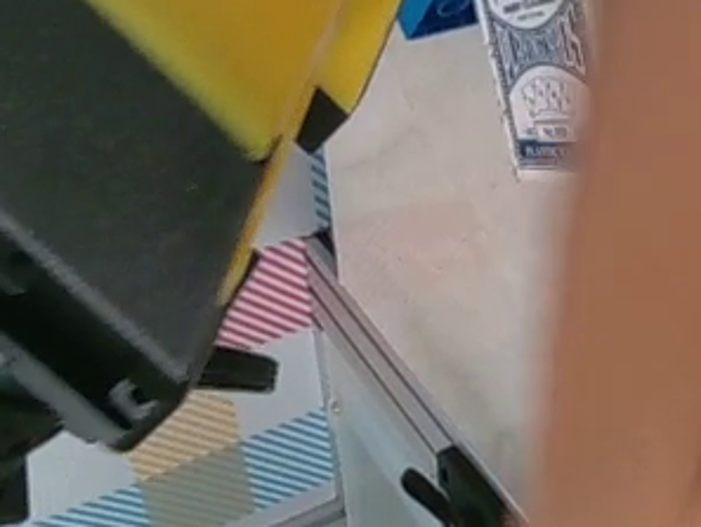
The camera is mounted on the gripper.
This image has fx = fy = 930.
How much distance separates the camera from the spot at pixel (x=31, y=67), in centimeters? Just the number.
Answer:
11.6
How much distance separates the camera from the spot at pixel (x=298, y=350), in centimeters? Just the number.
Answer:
73.2
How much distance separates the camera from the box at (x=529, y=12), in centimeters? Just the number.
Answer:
28.4
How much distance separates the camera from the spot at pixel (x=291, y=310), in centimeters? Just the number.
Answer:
71.1
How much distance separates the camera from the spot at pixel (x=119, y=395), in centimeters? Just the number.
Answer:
14.2
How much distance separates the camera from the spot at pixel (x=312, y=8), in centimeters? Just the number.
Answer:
12.0
